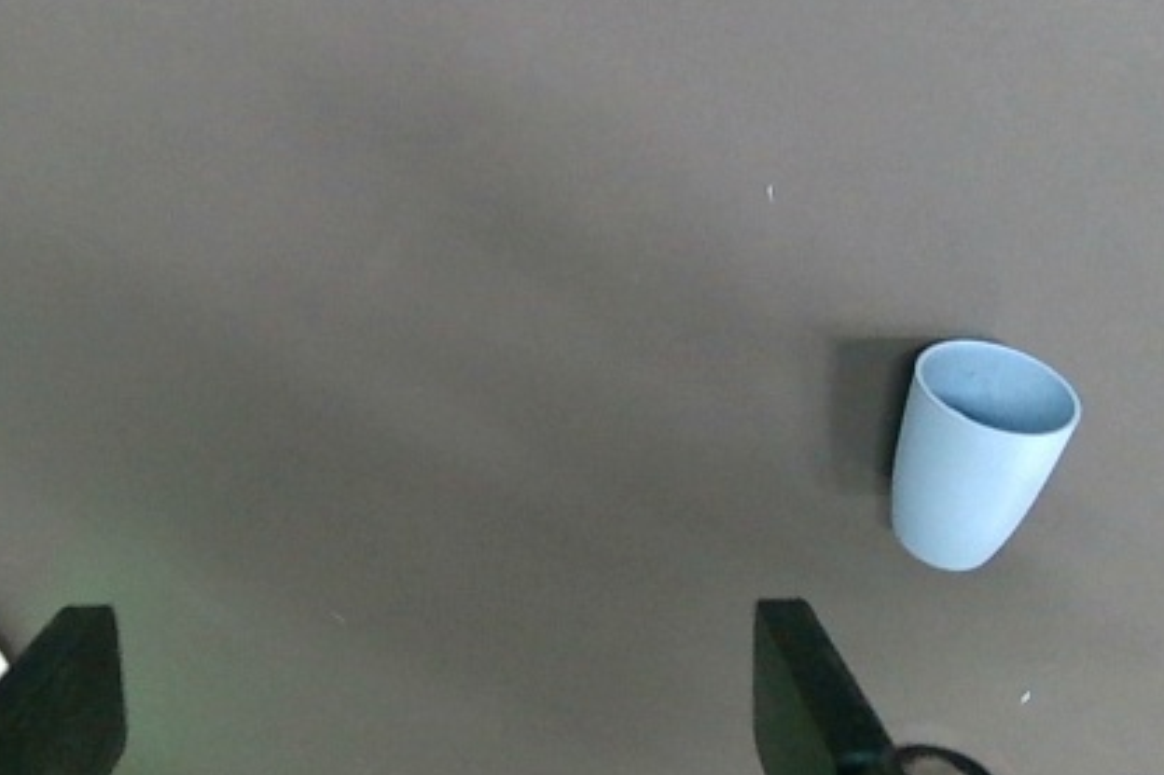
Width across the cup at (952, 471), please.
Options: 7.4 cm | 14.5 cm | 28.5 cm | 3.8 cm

7.4 cm

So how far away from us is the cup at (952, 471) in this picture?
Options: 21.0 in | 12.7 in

21.0 in

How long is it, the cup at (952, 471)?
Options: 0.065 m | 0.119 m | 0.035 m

0.119 m

